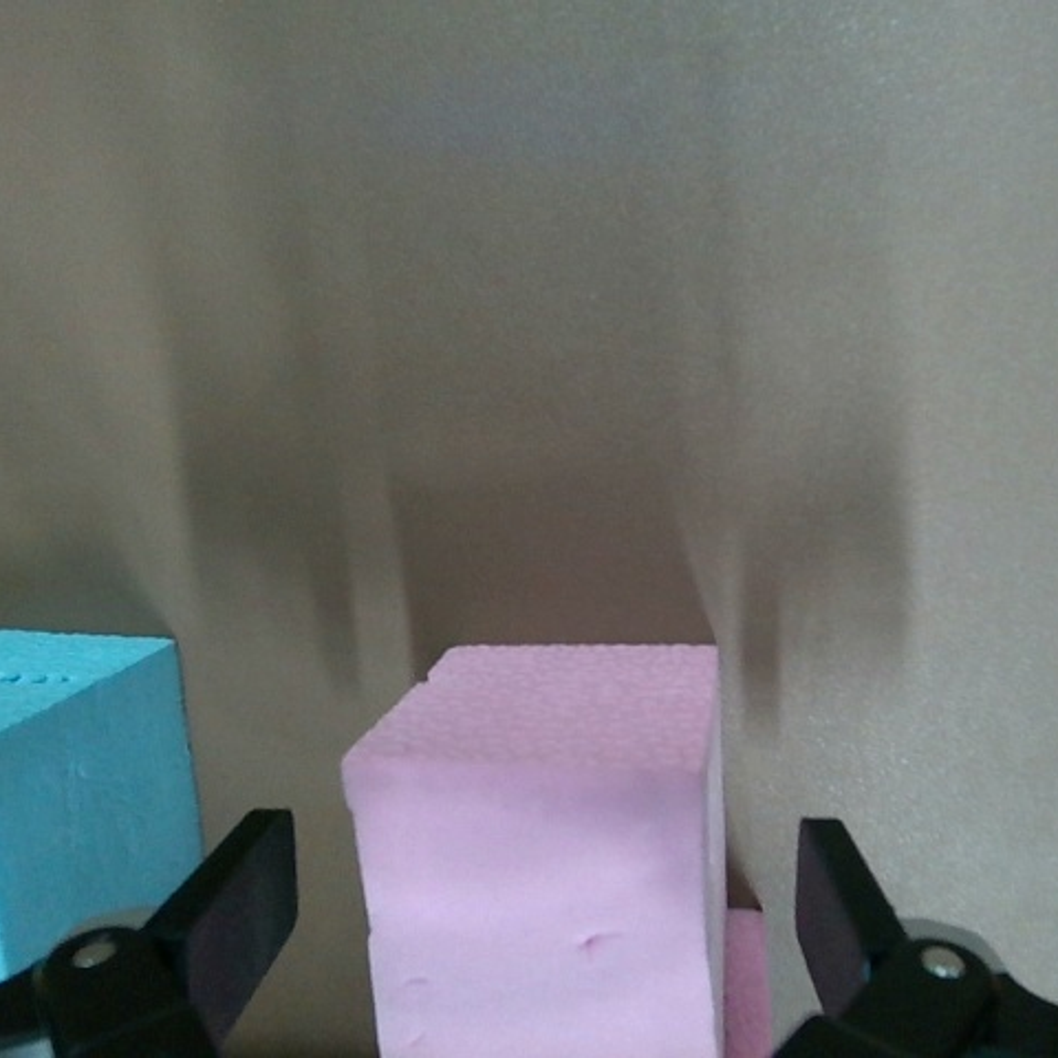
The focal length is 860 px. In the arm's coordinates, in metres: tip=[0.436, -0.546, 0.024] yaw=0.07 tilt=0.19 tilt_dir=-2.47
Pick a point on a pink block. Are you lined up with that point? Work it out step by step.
Pink block: at (543, 849)
Going straight down, the gripper lands at: (548, 861)
Offset right in the image ≈ 0.007 m
Offset up in the image ≈ 0.022 m
Image right, in the arm's axes = (cos(yaw), sin(yaw)) = (cos(0.07), sin(0.07)) = (0.998, 0.070)
Image up, in the arm's axes = (-sin(yaw), cos(yaw)) = (-0.070, 0.998)
Move = offset right * image right + offset up * image up = 0.007 * (0.998, 0.070) + 0.022 * (-0.070, 0.998) = (0.005, 0.022) m
Target = tip + move = (0.436, -0.546) + (0.005, 0.022) = (0.441, -0.524) m
Distance to move = sqrt(0.005^2 + 0.022^2) = 0.023 m
Lined up (within 0.02 m)? 0.023 >= 0.02, so no
